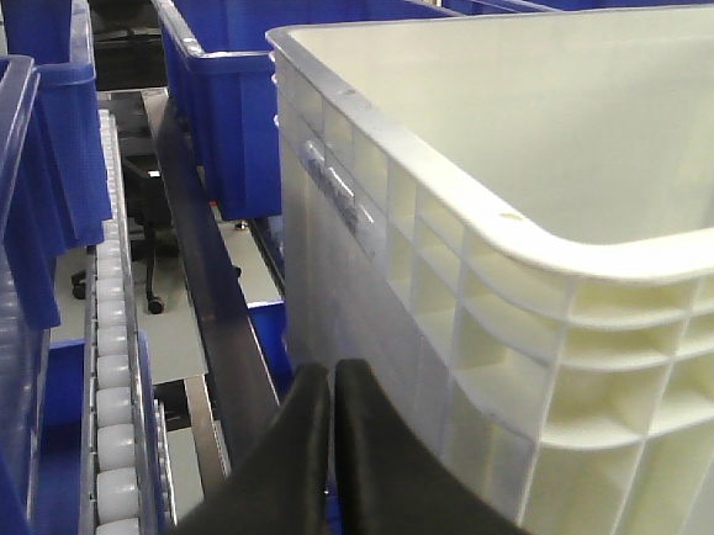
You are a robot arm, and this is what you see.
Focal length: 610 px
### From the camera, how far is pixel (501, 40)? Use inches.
15.3 in

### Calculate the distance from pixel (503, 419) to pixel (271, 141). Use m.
0.464 m

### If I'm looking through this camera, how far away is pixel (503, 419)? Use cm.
15.7 cm

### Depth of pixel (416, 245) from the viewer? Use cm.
18.4 cm

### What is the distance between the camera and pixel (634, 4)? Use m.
1.022 m

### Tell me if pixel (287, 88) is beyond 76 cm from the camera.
no

